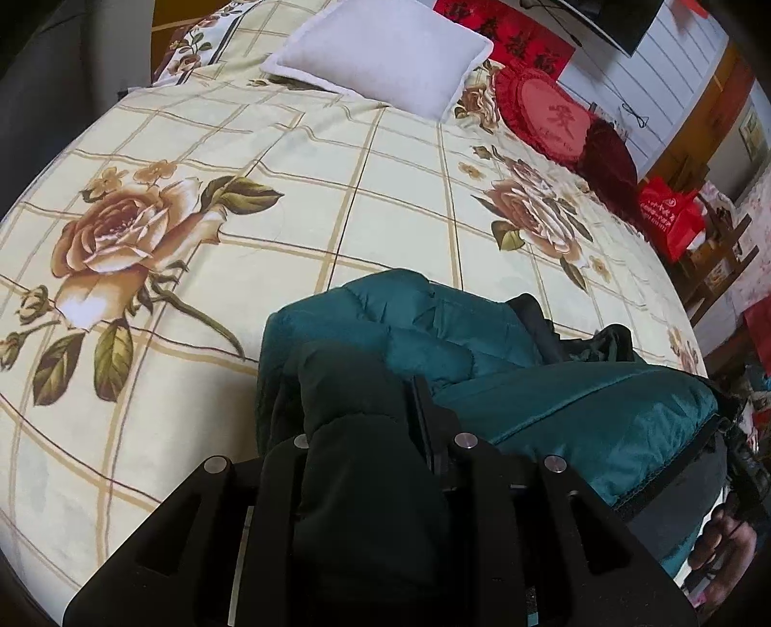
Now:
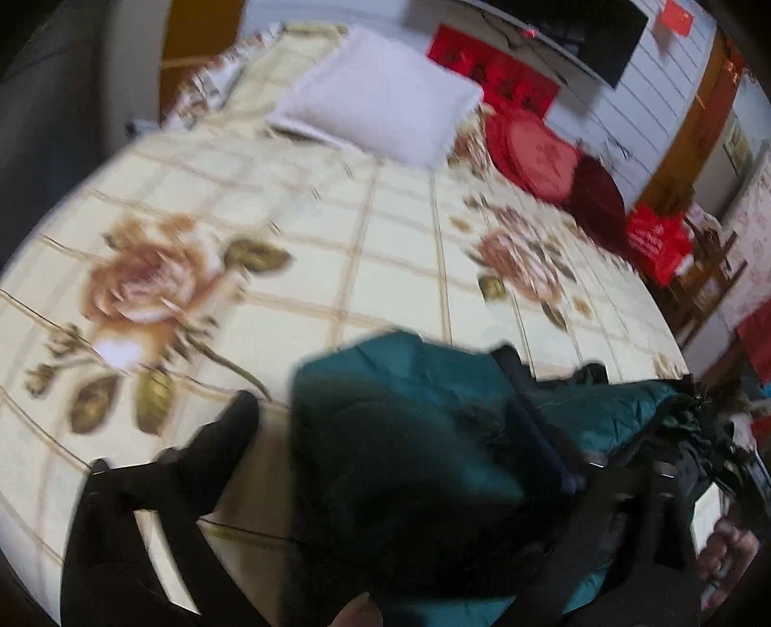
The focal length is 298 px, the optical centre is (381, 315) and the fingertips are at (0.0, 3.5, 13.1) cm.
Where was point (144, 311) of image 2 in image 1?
[111, 261]
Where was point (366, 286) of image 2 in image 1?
[365, 227]
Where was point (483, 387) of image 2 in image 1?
[505, 344]
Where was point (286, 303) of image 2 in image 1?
[270, 245]
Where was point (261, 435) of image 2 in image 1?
[228, 399]
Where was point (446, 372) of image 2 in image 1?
[459, 322]
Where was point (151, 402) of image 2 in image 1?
[110, 363]
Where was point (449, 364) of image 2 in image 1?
[462, 313]
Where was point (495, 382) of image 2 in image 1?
[517, 339]
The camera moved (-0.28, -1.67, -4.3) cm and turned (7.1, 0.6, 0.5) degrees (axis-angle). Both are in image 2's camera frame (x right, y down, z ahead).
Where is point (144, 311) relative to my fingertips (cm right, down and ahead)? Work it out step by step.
In image 1: (111, 261)
Lens distortion: too large to triangulate
Estimated depth ≈ 20.5 cm
Right of the camera ≈ -21.3 cm
Down from the camera ≈ -0.4 cm
From the fingertips = (right, down, depth) - fingertips = (-21.3, -0.4, 20.5) - (0.0, 3.5, 13.1) = (-21.3, -3.9, 7.4) cm
Is that point where the fingertips would close? no
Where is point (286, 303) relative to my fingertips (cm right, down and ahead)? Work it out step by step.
In image 1: (270, 245)
Lens distortion: too large to triangulate
Estimated depth ≈ 25.9 cm
Right of the camera ≈ -8.6 cm
Down from the camera ≈ -1.1 cm
From the fingertips = (right, down, depth) - fingertips = (-8.6, -1.1, 25.9) - (0.0, 3.5, 13.1) = (-8.6, -4.6, 12.8) cm
Is that point where the fingertips would close? no
